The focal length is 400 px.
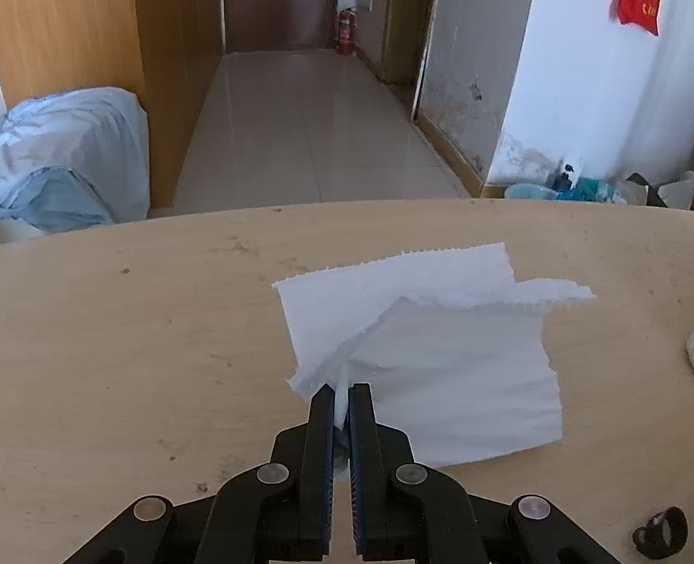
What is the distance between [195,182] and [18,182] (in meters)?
0.909

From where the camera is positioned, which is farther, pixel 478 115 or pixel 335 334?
pixel 478 115

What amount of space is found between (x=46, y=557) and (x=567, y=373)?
25.1cm

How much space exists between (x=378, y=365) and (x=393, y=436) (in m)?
0.035

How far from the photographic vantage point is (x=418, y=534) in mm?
62

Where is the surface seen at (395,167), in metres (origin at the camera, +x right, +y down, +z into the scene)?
(0.224, -0.526, 1.761)

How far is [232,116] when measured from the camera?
2076mm

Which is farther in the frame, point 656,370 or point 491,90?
point 491,90

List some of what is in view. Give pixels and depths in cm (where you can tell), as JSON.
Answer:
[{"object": "white paper tissue", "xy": [438, 353], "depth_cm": 13.0}, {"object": "black ring", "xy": [658, 533]}, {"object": "wooden table", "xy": [77, 360], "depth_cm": 15.9}]

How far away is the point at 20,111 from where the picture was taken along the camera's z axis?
922 millimetres

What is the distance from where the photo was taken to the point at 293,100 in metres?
2.271

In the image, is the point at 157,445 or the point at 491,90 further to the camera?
the point at 491,90

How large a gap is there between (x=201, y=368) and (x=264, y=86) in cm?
272.8

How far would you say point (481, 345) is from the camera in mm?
136

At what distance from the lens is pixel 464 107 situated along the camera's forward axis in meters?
1.572

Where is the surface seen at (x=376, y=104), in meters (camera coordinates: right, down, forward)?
(0.190, -1.110, 2.301)

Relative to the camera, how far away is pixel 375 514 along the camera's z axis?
0.066m

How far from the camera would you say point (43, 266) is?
199 millimetres
